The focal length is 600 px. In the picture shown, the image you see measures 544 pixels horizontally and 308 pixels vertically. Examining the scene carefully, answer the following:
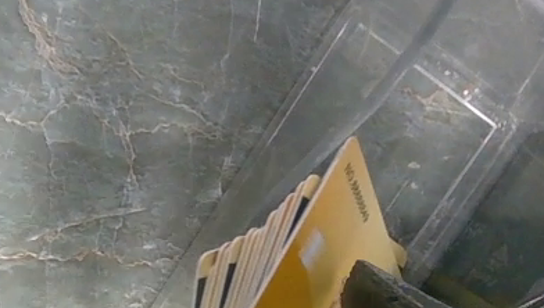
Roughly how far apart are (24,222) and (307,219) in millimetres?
89

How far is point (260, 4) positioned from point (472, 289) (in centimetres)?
11.3

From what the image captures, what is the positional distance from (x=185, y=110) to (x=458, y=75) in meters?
0.090

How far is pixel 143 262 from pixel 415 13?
4.54 inches

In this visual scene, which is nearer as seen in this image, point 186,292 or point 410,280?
point 186,292

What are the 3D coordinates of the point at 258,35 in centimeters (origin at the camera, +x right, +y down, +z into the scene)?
(-0.5, -3.5, 18.5)

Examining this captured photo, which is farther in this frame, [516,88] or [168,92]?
[516,88]

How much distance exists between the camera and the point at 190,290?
0.629ft

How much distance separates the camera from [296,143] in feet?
0.637

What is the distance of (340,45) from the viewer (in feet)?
0.633

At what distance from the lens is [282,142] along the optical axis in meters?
0.193

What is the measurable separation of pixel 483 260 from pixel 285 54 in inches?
3.69

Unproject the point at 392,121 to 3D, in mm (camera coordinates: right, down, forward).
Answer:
(37, -10, 203)

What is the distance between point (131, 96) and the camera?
176mm

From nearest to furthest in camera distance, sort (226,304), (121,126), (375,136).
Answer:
(226,304), (121,126), (375,136)

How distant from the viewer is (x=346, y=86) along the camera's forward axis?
0.196 m

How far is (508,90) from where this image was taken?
214 millimetres

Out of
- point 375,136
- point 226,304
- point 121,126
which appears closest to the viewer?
point 226,304

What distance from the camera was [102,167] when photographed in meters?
0.177

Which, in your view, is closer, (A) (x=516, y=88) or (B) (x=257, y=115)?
(B) (x=257, y=115)

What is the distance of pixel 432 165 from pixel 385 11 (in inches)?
2.09

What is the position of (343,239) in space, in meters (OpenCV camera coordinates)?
(0.018, 0.022, 0.157)

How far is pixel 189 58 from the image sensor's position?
7.08 inches
